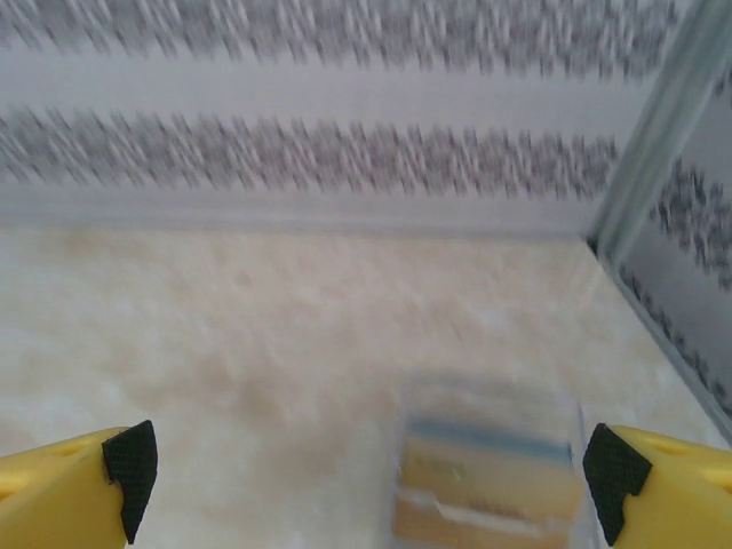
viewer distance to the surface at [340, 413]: 31.8 centimetres
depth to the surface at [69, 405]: 30.8 centimetres
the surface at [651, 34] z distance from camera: 41.9 centimetres
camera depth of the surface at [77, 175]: 47.8 centimetres
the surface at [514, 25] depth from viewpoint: 41.1 centimetres
